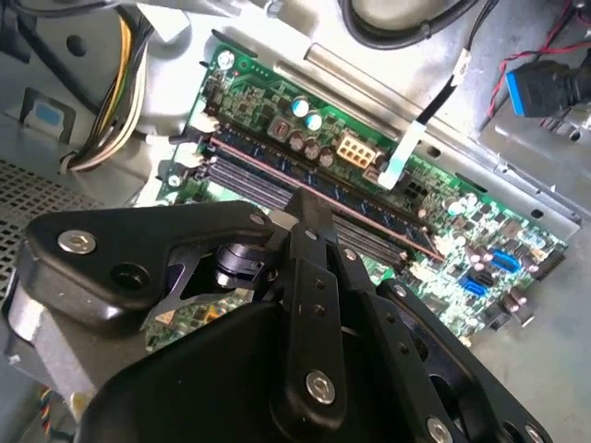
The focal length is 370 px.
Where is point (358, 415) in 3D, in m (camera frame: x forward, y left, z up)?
(0.068, -0.012, -0.036)

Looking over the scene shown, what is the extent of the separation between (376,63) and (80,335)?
186 millimetres

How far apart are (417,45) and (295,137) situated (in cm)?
8.1

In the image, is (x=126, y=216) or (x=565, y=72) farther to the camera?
(x=565, y=72)

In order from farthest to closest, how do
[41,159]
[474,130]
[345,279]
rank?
[474,130] > [41,159] > [345,279]

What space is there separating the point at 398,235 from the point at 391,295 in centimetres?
8.5

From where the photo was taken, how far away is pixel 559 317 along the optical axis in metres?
0.223

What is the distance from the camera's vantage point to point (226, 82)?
185 millimetres

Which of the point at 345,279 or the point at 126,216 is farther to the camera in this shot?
the point at 345,279

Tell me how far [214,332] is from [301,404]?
0.024m

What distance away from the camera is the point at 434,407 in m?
0.069

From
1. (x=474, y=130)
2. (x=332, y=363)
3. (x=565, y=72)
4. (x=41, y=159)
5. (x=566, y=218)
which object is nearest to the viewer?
(x=332, y=363)

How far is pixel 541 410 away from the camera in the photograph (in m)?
0.211

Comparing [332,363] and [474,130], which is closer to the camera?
[332,363]

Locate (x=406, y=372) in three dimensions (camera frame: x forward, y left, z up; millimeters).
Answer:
(74, -23, -31)

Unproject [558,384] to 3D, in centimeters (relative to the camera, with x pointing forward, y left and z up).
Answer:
(20.8, -15.2, -9.4)

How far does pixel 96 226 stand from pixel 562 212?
10.35 inches

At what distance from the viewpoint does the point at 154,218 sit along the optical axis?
0.287 ft

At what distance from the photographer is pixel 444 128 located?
0.211 meters

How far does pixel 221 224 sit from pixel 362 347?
48mm

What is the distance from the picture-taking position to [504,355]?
245 millimetres

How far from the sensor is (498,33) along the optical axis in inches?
7.22

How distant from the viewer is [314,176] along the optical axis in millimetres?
193
